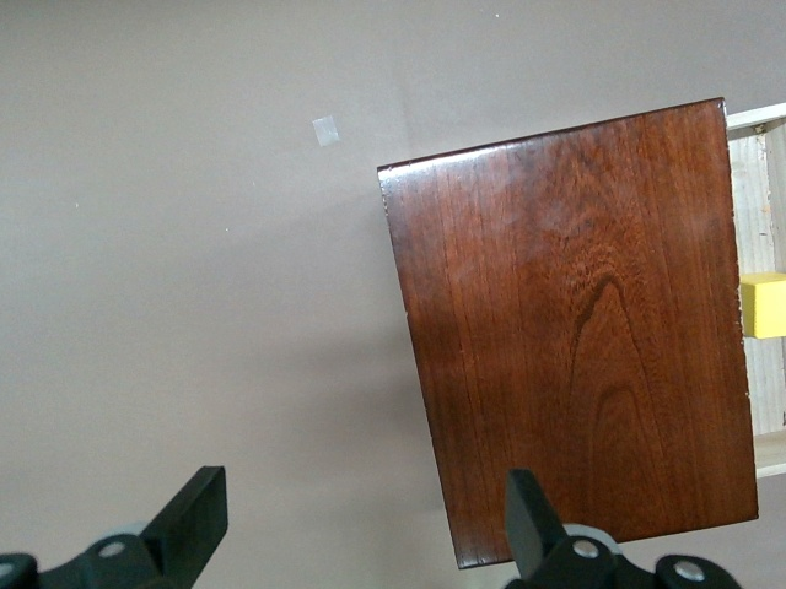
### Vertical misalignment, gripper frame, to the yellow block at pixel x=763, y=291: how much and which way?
up: 48 millimeters

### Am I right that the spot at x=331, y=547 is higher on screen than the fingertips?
no

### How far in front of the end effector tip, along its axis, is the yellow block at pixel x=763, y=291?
247 millimeters

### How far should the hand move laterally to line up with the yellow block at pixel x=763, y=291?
right: 325 millimeters

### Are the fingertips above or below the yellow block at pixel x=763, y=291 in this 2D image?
below

